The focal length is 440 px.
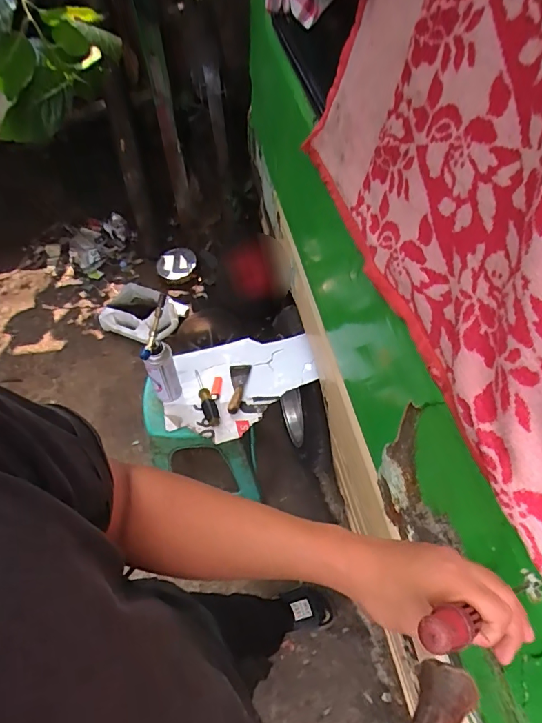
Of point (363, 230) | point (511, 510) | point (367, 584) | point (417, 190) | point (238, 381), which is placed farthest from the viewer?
point (238, 381)

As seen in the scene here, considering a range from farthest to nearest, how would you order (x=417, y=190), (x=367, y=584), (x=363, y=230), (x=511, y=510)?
(x=363, y=230), (x=417, y=190), (x=511, y=510), (x=367, y=584)

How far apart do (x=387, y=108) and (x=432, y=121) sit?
10.8 cm

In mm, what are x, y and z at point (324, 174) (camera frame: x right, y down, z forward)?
(93, -324, 764)

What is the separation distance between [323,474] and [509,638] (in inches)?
43.22

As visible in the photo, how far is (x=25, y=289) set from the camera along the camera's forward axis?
1.919 metres

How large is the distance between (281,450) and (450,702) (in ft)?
4.269

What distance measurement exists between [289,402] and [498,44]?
3.632 ft

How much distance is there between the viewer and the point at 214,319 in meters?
1.683

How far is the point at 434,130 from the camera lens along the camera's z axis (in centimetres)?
49.4

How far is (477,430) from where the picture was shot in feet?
1.419

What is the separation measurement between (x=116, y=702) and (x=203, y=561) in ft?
0.552

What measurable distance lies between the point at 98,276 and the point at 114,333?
330mm

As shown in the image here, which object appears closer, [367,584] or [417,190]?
[367,584]

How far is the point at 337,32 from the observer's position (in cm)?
77.5

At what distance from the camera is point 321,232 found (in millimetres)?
1700

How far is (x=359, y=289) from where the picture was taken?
1.674 meters

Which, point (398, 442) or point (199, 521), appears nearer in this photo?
point (199, 521)

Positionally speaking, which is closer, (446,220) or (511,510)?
(511,510)

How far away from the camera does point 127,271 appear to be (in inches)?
74.76

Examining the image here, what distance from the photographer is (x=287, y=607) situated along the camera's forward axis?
45.65 inches

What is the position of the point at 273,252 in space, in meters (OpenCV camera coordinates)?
(0.007, -0.313, 1.259)

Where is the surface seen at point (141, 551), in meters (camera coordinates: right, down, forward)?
(-0.107, 0.156, 0.362)
